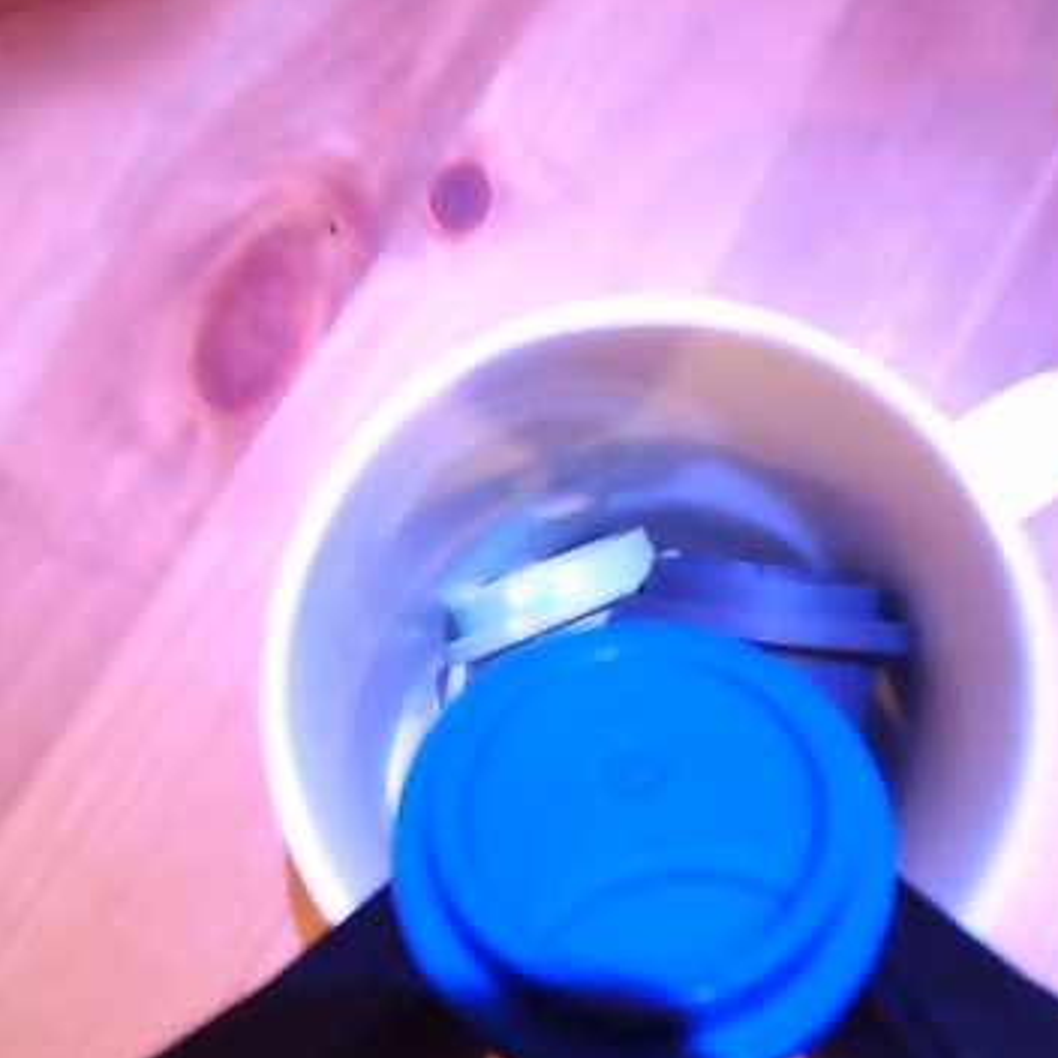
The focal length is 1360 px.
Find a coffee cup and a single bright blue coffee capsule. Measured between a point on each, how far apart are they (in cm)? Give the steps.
Coffee cup: at (644, 422), depth ≈ 17.7 cm
Single bright blue coffee capsule: at (644, 858), depth ≈ 8.1 cm
Difference across the image ≈ 3.5 cm
Depth difference = 17.7 − 8.1 = 9.6 cm
Straight-line distance = √(difference across the image² + depth difference²) = √(3.5² + 9.6²) = 10.2 cm
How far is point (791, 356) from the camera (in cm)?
15.4
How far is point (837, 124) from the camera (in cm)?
23.9
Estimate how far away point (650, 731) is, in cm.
8.7
